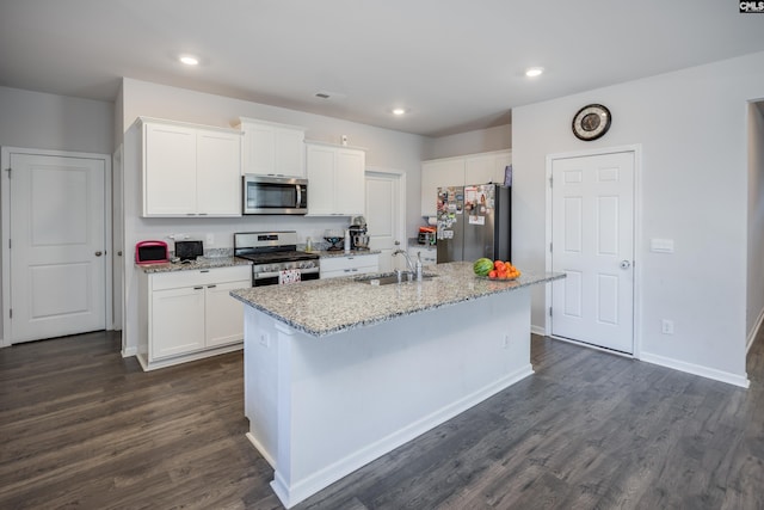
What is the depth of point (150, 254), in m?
3.875
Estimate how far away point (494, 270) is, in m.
3.031
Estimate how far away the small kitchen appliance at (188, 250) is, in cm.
407.0
